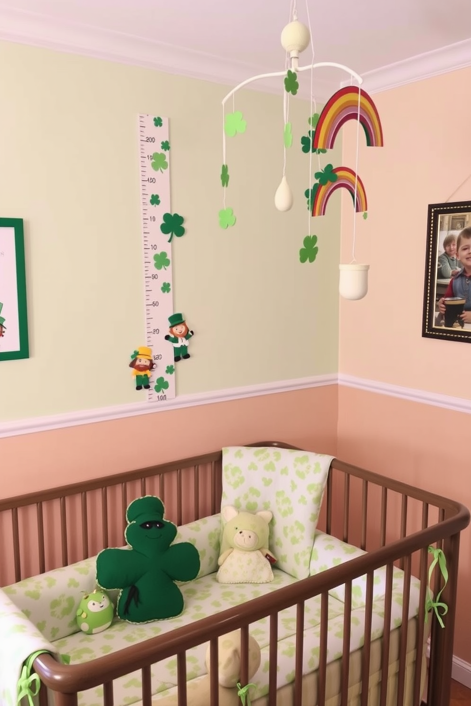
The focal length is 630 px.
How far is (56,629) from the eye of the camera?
1811mm

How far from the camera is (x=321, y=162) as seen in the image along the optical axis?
2.56m

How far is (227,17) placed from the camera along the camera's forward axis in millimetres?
1787

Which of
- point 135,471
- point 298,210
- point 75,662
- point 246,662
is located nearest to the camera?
point 246,662

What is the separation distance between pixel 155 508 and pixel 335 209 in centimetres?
145

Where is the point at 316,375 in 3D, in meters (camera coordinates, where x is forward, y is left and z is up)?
(2.67, -0.35, -0.10)

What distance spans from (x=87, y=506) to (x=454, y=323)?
1408 millimetres

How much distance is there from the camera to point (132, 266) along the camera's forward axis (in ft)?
6.90

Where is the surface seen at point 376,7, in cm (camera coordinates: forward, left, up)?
(172, -39, 95)

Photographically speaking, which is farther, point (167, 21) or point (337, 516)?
point (337, 516)

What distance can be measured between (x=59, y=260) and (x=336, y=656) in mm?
1396

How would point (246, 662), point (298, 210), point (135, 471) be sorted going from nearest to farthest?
point (246, 662)
point (135, 471)
point (298, 210)

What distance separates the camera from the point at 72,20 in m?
1.82

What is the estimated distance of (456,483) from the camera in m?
2.28

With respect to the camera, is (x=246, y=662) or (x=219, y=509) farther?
(x=219, y=509)

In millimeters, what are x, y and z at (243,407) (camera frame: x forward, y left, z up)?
(2463, -33, -216)

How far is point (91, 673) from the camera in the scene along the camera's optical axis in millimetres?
1123

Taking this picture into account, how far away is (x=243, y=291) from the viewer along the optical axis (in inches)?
94.6

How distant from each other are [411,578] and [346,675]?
429 millimetres

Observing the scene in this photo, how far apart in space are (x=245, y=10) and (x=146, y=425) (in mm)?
1336

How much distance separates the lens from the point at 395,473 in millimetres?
2500

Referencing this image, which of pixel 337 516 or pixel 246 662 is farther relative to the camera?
pixel 337 516

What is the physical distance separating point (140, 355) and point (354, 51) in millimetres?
1248
